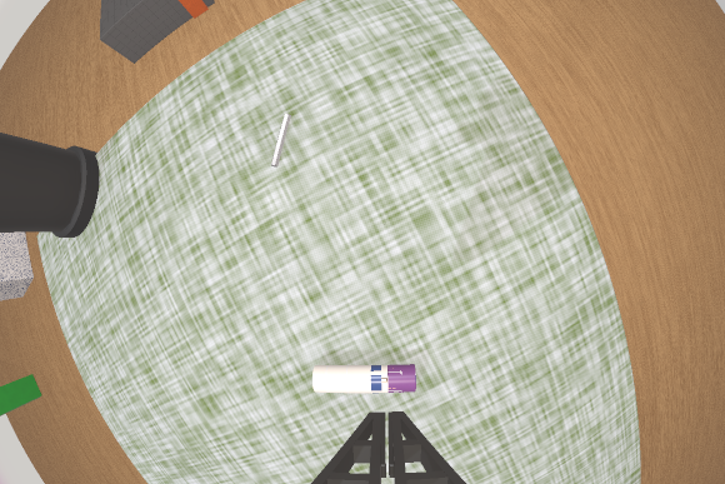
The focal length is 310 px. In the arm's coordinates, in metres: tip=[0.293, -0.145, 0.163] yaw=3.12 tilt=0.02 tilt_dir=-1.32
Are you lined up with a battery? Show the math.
Battery: at (364, 378)
Where the gripper would land: (386, 349)
Gap right in the picture ≈ -0.014 m
Gap up in the picture ≈ -0.012 m
Picture right, in the arm's axes = (cos(yaw), sin(yaw)) = (cos(3.12), sin(3.12)) = (-1.000, 0.022)
Picture up, in the arm's axes = (-sin(yaw), cos(yaw)) = (-0.022, -1.000)
Move = gap right × picture right + gap up × picture up = -0.014 × (-1.000, 0.022) + (-0.012) × (-0.022, -1.000) = (0.014, 0.012) m
Goal = tip + move = (0.293, -0.145) + (0.014, 0.012) = (0.307, -0.133) m
Length of the move = √(0.014² + 0.012²) = 0.018 m
Lined up (within 0.02 m)? 0.018 < 0.02, so yes
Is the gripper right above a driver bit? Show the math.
Driver bit: at (280, 140)
Where the gripper would land: (386, 349)
Gap right in the picture ≈ -0.067 m
Gap up in the picture ≈ 0.141 m
Picture right, in the arm's axes = (cos(yaw), sin(yaw)) = (cos(3.12), sin(3.12)) = (-1.000, 0.022)
Picture up, in the arm's axes = (-sin(yaw), cos(yaw)) = (-0.022, -1.000)
Move = gap right × picture right + gap up × picture up = -0.067 × (-1.000, 0.022) + 0.141 × (-0.022, -1.000) = (0.064, -0.142) m
Goal = tip + move = (0.293, -0.145) + (0.064, -0.142) = (0.357, -0.287) m
Length of the move = √(0.064² + (-0.142)²) = 0.156 m
Lined up (within 0.02 m)? 0.156 ≥ 0.02, so no
